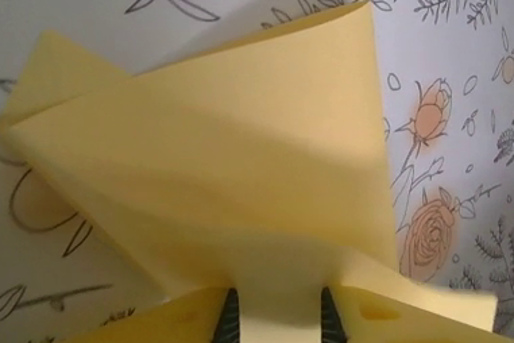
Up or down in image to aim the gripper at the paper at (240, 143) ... Up
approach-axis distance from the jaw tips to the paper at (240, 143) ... 0.8 inches
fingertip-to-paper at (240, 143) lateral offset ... 0.3 inches left
